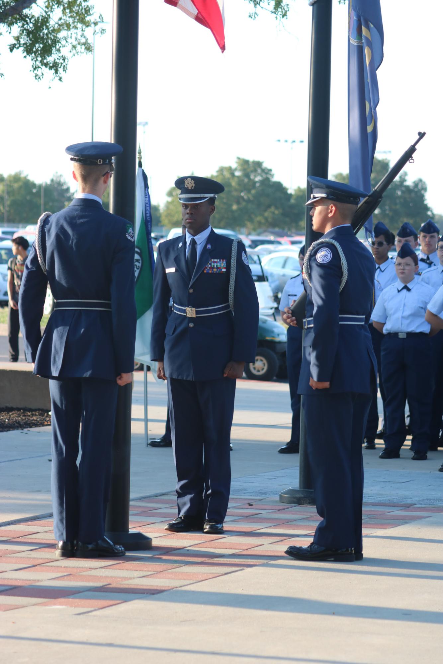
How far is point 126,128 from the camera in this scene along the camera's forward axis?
1044cm

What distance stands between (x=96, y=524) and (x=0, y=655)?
2955 mm

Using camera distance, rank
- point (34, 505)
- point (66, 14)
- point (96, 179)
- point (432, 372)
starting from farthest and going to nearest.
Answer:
point (66, 14) > point (432, 372) > point (34, 505) > point (96, 179)

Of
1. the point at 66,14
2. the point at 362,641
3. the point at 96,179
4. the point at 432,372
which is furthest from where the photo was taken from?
the point at 66,14

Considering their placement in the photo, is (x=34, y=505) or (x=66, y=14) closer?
(x=34, y=505)

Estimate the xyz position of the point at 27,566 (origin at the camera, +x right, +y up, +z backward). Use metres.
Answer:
(-0.97, -1.17, -9.55)

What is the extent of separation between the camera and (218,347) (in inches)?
450

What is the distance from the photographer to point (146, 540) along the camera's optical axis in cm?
1041

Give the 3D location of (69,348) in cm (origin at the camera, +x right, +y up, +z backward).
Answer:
(-78, -9, -984)

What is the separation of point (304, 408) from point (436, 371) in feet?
28.0

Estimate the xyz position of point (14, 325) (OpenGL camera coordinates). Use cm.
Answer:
(-338, 11, -3127)

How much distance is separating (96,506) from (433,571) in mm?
1760

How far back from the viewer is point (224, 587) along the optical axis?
8.87 m

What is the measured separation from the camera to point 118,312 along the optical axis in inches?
383

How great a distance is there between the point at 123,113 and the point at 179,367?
1802 mm

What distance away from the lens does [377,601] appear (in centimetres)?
849

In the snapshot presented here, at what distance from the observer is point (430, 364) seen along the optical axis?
59.3 ft

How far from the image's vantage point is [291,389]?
61.5 ft

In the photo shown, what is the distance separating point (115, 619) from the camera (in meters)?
7.80

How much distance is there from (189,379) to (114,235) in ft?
5.95

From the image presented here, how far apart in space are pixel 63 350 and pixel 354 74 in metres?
4.68

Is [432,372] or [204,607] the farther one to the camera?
[432,372]

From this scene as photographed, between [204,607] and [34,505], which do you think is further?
[34,505]
